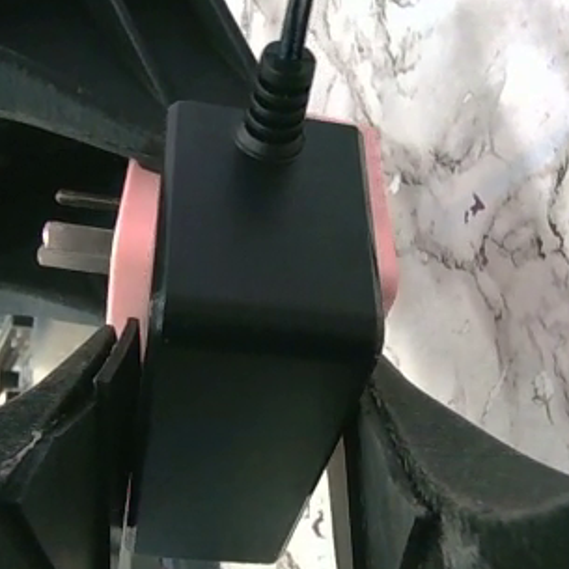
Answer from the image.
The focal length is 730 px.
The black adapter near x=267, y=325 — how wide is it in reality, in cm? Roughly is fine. 3 cm
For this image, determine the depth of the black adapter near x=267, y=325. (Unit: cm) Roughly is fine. 9 cm
